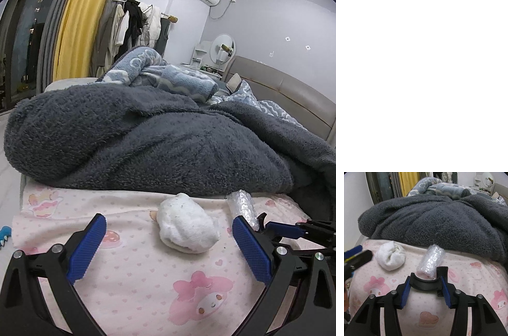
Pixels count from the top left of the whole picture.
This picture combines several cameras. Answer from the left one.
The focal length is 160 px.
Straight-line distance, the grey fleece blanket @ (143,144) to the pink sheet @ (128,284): 0.150 m.
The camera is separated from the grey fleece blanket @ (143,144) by 0.186 m.
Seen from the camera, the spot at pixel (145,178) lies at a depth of 0.186 m.
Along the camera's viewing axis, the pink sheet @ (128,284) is 0.106 m out.
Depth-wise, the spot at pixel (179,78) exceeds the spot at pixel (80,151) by 0.292 m.
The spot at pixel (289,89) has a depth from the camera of 1.210 m.
